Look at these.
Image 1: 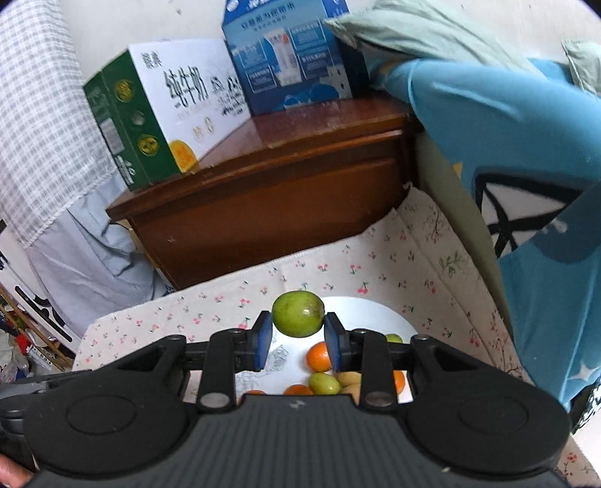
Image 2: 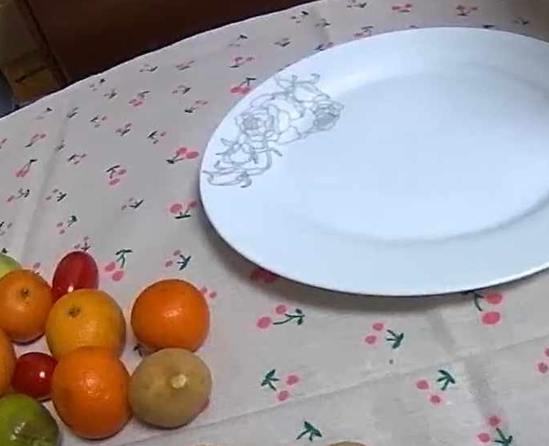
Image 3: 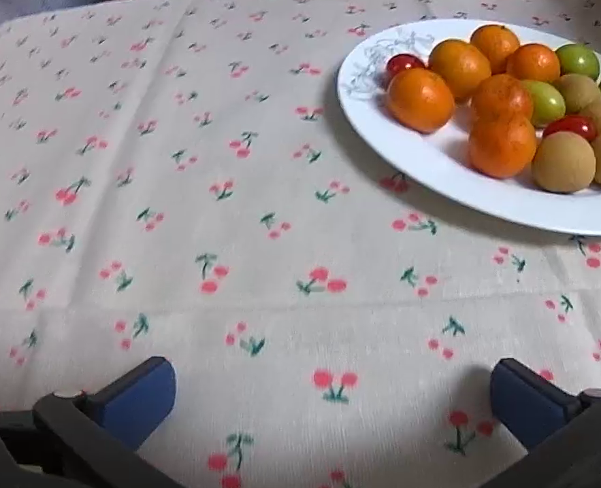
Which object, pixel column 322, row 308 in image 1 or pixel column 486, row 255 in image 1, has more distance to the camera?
pixel column 486, row 255 in image 1

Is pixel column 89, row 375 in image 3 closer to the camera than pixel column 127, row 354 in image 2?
yes

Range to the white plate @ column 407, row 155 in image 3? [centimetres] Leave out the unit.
21.3

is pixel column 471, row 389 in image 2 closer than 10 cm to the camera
no

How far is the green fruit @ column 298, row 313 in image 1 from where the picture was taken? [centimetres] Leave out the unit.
14.0

